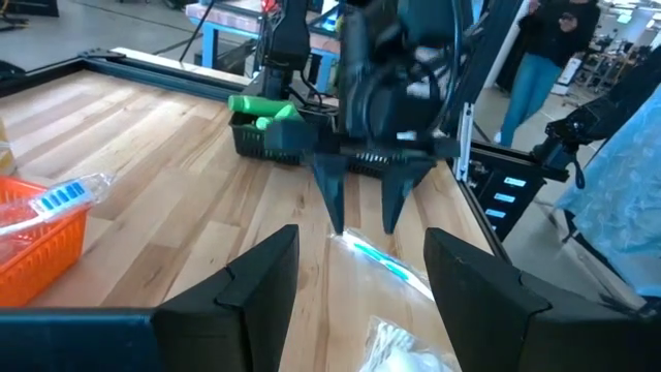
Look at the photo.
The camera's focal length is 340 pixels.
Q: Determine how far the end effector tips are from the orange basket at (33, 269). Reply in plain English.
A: Distance from the claw tips to the orange basket at (33, 269) is estimated at 26.6 cm.
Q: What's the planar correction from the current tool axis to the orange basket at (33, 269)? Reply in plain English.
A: The in-plane displacement from the gripper axis to the orange basket at (33, 269) amounts to 22.8 cm left and 8.2 cm down.
